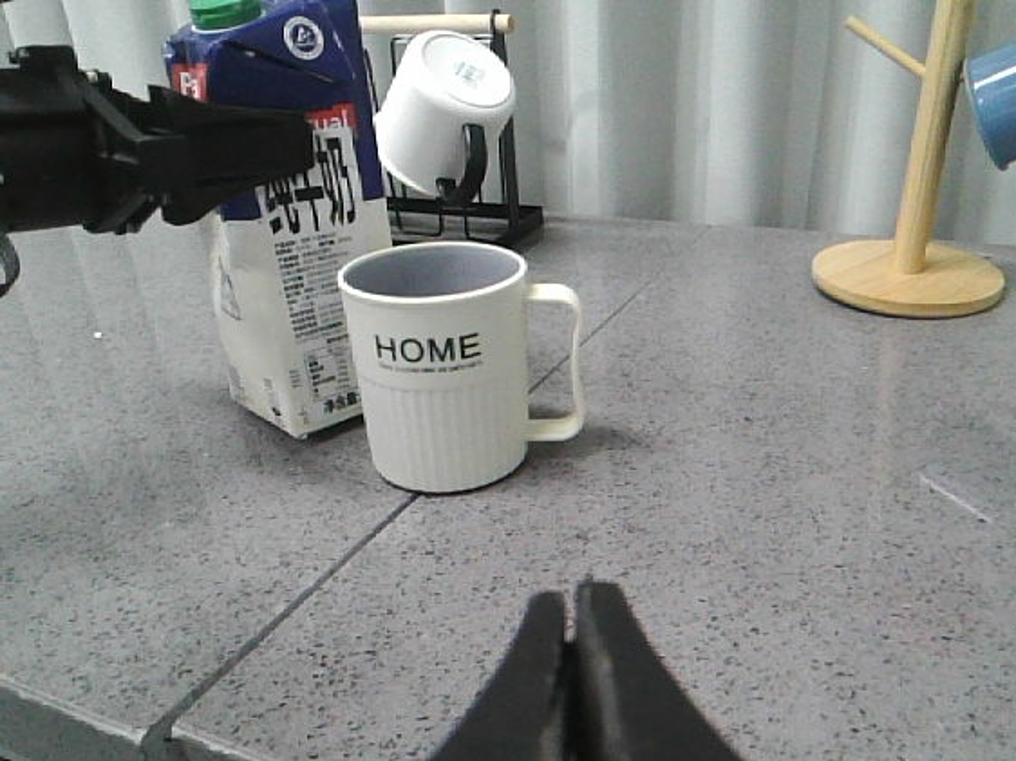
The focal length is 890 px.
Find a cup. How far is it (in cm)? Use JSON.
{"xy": [436, 308], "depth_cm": 35.9}
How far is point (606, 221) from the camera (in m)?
0.804
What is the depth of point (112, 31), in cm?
99.6
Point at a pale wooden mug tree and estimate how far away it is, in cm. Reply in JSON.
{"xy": [906, 275], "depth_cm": 61.3}
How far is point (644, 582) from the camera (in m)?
0.347
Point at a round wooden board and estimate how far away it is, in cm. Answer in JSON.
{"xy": [959, 284], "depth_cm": 59.5}
